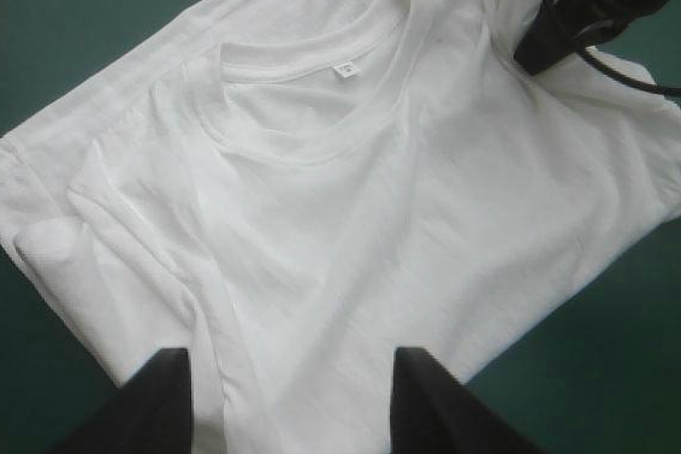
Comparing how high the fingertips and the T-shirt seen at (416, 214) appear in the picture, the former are lower.
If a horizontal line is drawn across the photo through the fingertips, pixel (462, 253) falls above it.
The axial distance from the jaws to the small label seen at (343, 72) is 323 millimetres.
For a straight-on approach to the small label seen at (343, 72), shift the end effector 37 millimetres to the right and 30 millimetres up.
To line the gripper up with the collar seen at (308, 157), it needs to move 12 millimetres to the right.
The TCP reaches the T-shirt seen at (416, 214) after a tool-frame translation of 84 millimetres to the right, 56 millimetres down and 270 millimetres forward.
